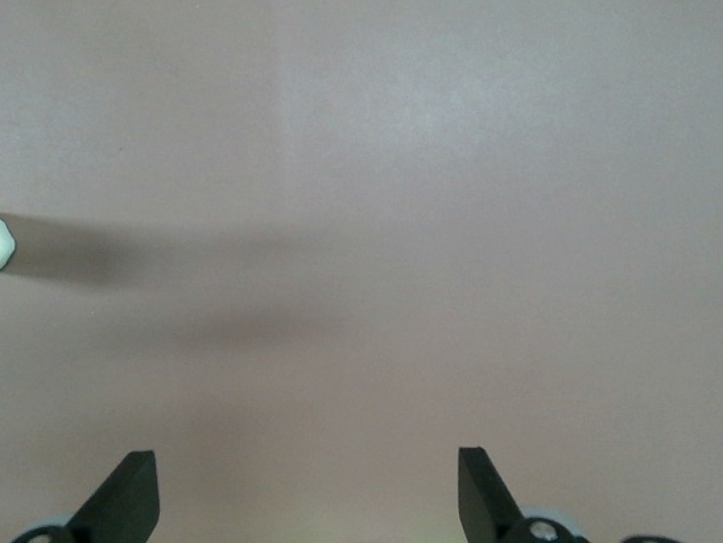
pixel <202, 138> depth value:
58 cm
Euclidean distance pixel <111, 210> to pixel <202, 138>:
14 cm
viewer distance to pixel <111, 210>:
59 cm
